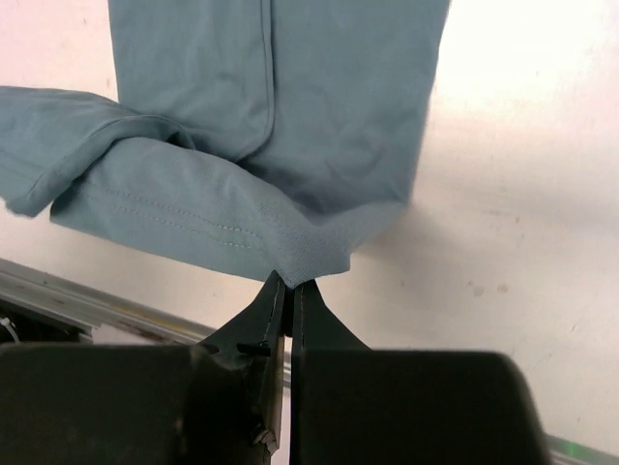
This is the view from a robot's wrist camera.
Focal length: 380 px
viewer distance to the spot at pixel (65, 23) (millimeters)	290
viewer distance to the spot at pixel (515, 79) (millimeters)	207
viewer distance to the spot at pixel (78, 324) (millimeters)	420
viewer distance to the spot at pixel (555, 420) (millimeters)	268
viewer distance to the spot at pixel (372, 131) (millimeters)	239
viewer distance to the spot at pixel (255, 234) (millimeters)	166
